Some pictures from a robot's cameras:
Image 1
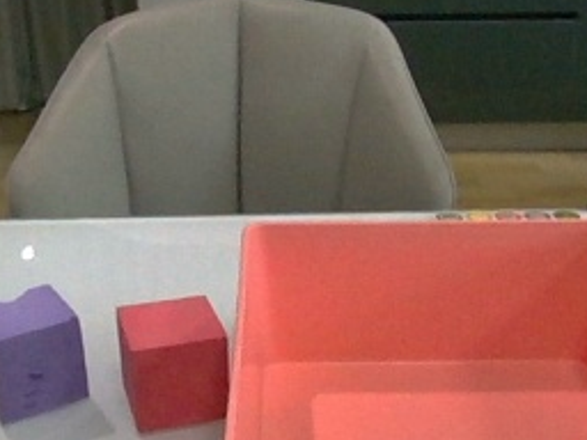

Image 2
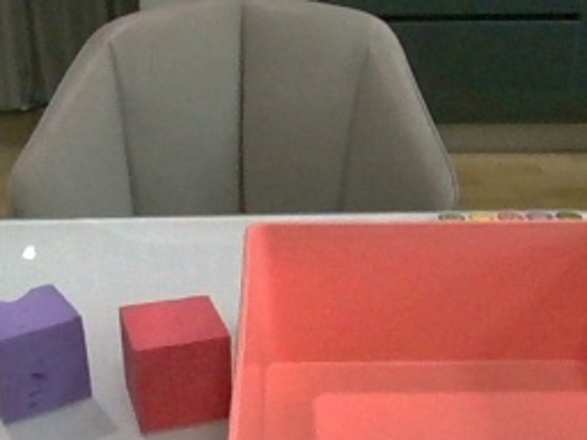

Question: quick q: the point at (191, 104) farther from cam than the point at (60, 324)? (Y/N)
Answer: Y

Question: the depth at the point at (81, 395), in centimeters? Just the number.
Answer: 58.7

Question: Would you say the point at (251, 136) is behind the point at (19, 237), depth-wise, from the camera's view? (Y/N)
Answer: Y

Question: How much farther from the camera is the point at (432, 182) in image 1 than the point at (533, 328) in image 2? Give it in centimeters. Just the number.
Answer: 36.7

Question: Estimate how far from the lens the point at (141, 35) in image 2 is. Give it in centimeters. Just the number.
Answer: 107.5

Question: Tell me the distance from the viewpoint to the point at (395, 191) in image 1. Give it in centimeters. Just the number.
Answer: 101.6

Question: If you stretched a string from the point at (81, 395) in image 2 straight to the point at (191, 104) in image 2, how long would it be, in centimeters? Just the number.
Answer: 54.7

